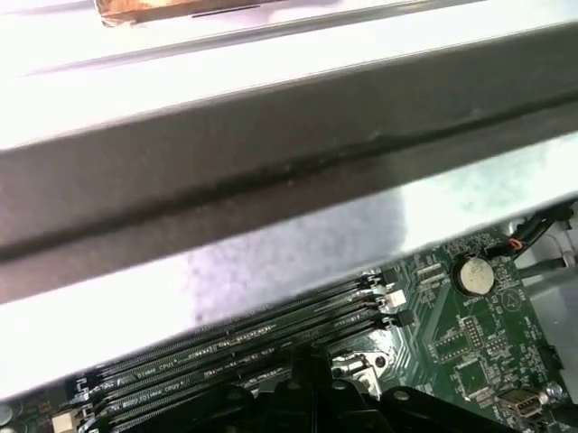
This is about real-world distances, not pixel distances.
how far the spot at pixel (516, 401) from the spot at pixel (311, 38)
Reply in plain English. I'd say 23.8 cm.
Determine whether the spot at pixel (536, 300) is located at a distance greater than 16 cm from the camera. (Y/N) Y
Depth estimate for the spot at pixel (311, 38), please. Reply in plain English. 23.2 cm, roughly.
depth of the spot at pixel (454, 256)
Reply in plain English. Somewhere near 19.8 cm.
Depth estimate for the spot at pixel (182, 81), please. Reply in plain English. 21.3 cm from the camera.
Could you estimate how far the spot at pixel (516, 401) is from the camera? Reply in plain English. Somewhere near 17.7 cm.
